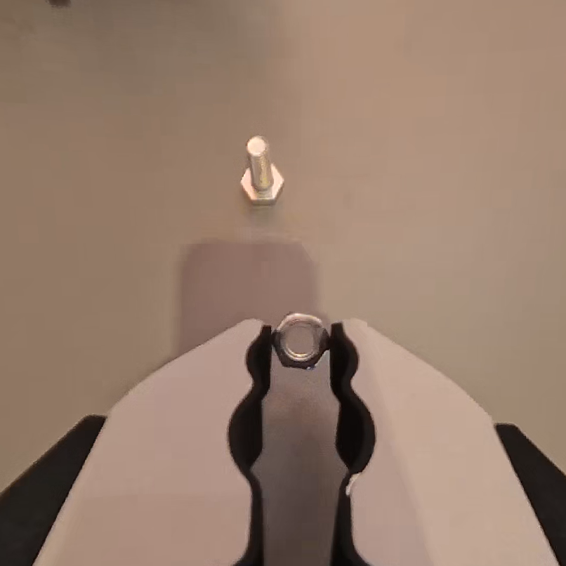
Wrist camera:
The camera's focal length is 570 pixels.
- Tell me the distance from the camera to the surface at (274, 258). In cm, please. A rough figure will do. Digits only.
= 21
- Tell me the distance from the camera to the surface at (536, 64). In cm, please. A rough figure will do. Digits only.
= 22
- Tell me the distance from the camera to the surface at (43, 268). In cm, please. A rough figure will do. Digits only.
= 21
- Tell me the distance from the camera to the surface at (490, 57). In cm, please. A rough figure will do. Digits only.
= 22
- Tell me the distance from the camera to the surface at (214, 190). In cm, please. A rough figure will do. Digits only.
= 22
